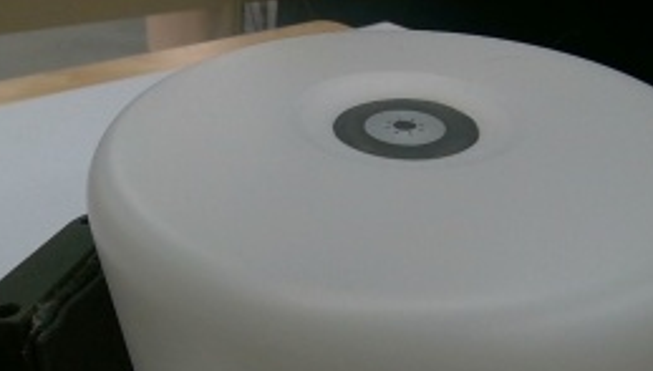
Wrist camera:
Quick sanity check: pixel [447, 3] more than 200 cm out from the camera?
A: No
B: Yes
A: No
Please report the distance between the lens and pixel [384, 273].
A: 5.3 cm
B: 3.0 cm
A: 5.3 cm
How far is pixel [447, 3] located from the cylinder at [429, 296]?
A: 112.6 cm
B: 52.1 cm
A: 112.6 cm
Which is more close to camera, the cylinder at [429, 296] or pixel [129, 6]?
A: pixel [129, 6]
B: the cylinder at [429, 296]
B: the cylinder at [429, 296]
Guess how far pixel [477, 364] is from the lens.
A: 5.1 cm
B: 1.6 cm
C: 2.9 cm
A: 5.1 cm
Relative to the camera, is pixel [155, 36] nearer than pixel [69, 44]?
A: Yes
B: No
B: No
How far off is pixel [465, 301] from whoever took this picture?
A: 5.1 cm
B: 2.3 cm
C: 11.0 cm
D: 1.1 cm
A: 5.1 cm
